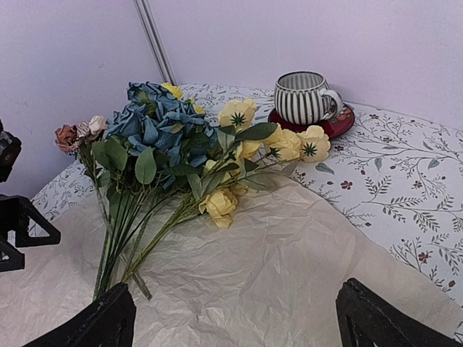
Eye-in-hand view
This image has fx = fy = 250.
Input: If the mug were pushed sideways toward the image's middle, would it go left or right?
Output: left
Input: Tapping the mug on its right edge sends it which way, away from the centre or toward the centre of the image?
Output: toward the centre
